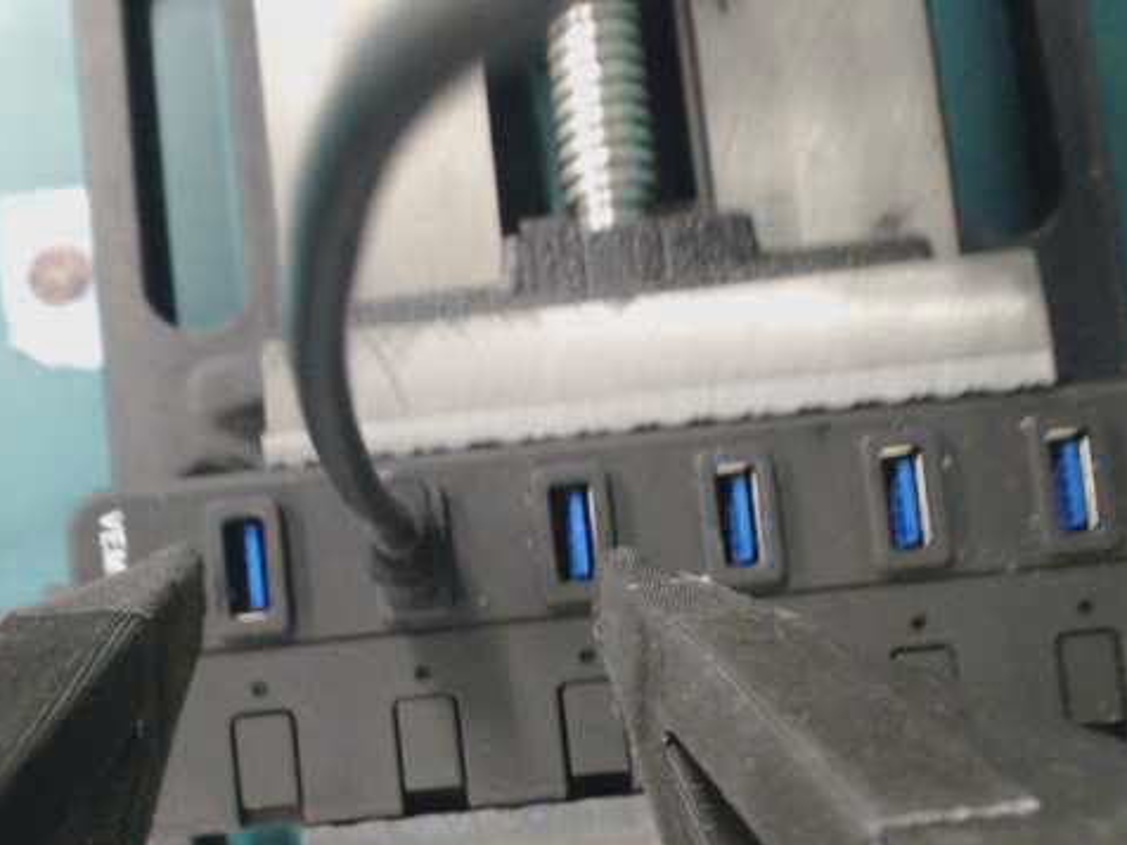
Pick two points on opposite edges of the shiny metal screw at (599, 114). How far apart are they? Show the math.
Actual span ≈ 1.3 cm
Edges: (556, 119), (648, 109)
Span in the image = √((648 - 556)² + (119 - 109)²) = 93 px
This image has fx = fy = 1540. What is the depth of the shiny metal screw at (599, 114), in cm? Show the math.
Distance from the camera = focal length × actual span / span in the image = 1540 × 1.3 / 93 = 21.5 cm
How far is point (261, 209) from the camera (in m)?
0.240
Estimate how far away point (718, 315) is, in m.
0.195
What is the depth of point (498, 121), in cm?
22.9
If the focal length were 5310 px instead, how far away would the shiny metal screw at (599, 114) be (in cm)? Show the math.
Distance from the camera = focal length × actual span / span in the image = 5310 × 1.3 / 93 = 74.2 cm
